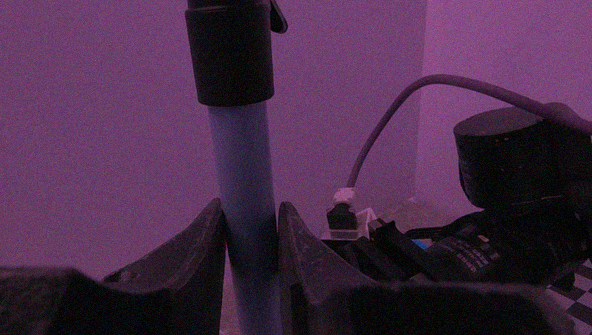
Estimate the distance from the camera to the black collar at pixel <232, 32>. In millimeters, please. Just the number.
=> 103
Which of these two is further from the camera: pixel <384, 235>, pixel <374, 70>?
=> pixel <374, 70>
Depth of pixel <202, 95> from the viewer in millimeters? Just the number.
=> 113
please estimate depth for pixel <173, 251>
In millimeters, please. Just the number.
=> 91
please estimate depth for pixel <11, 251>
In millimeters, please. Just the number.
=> 467
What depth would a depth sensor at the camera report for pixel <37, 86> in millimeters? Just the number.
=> 438
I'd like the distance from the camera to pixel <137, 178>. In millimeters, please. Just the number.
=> 542
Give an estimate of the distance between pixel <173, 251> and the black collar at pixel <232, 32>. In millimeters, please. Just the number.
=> 61
